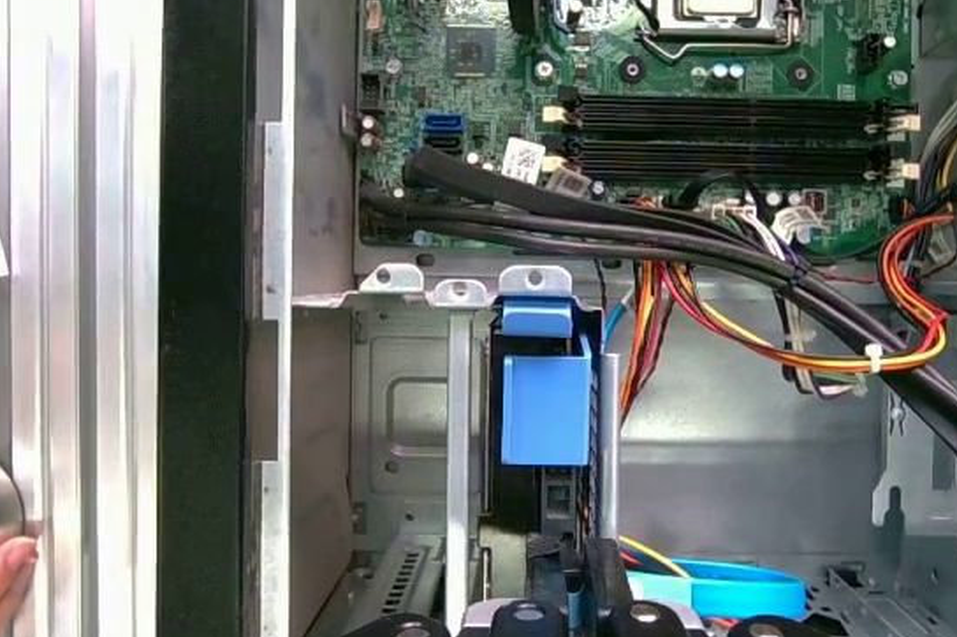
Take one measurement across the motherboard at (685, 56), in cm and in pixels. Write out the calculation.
Actual size ≈ 24.5 cm
Endpoints: (361, 56), (910, 56)
Apparent size = 910 − 361 = 549 px
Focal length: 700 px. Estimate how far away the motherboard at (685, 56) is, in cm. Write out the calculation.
Distance from the camera = focal length × actual size ÷ apparent size = 700 × 24.5 ÷ 549 = 31.2 cm
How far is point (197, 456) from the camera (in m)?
0.149
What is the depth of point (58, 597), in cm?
32.4
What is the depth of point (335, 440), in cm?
29.1
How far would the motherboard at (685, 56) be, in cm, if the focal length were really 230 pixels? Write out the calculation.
Distance from the camera = focal length × actual size ÷ apparent size = 230 × 24.5 ÷ 549 = 10.3 cm
